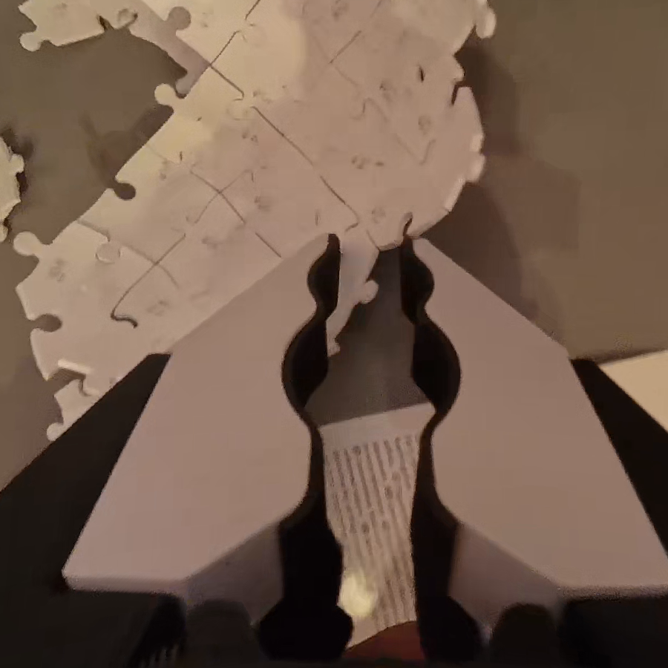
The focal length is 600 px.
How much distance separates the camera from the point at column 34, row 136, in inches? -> 8.1 in
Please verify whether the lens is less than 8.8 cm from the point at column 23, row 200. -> nope
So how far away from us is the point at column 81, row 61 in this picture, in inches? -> 7.7 in
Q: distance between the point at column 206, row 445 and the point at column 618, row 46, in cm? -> 13.3 cm
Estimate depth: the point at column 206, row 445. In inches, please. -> 3.2 in
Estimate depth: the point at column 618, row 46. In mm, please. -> 137 mm
